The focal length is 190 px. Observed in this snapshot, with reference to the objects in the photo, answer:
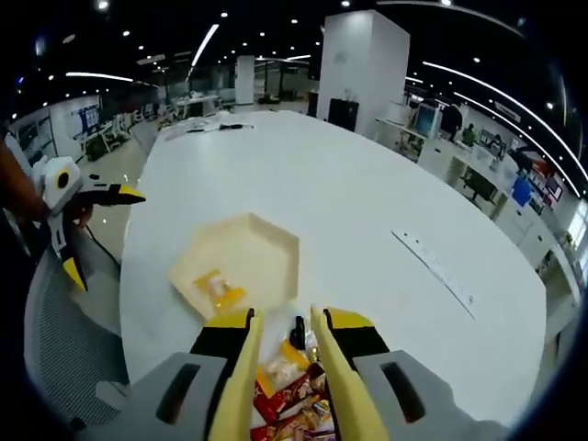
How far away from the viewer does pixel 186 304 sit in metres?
0.252

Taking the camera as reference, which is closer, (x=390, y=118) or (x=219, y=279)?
(x=219, y=279)

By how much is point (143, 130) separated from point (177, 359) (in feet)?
4.229

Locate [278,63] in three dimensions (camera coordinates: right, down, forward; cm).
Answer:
(-33.3, -477.9, 429.2)

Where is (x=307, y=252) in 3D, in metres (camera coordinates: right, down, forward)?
(0.031, 0.050, 0.352)

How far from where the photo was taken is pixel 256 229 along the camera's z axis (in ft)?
1.204

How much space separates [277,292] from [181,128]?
1.290m

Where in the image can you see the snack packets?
(292, 395)

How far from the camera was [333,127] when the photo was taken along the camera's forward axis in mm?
1186

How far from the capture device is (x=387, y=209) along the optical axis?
473 millimetres

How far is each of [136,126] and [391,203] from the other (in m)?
1.311

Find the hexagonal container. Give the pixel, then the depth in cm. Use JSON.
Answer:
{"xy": [257, 253], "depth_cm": 33.5}

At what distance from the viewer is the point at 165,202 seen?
443 mm

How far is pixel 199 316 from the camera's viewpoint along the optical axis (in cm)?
24.1

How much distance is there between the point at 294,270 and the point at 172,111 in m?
6.348

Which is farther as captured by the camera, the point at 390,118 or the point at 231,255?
the point at 390,118

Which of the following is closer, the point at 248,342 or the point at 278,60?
the point at 248,342

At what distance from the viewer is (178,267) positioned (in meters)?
0.271

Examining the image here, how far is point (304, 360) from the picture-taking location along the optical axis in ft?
0.650
